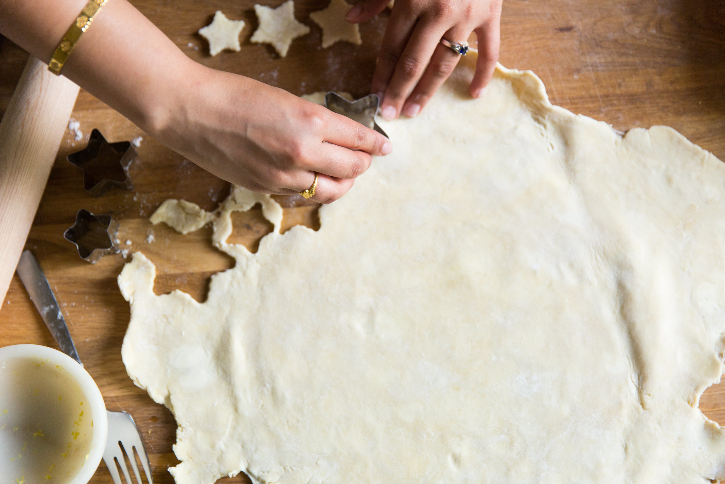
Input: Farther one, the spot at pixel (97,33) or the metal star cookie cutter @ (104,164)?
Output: the metal star cookie cutter @ (104,164)
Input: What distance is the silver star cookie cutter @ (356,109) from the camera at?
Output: 41.2 centimeters
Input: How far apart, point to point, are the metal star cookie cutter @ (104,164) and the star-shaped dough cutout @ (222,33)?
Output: 13.4 centimeters
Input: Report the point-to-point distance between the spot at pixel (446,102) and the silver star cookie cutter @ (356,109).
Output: 6.8 centimeters
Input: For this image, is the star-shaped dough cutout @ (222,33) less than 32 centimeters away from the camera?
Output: no
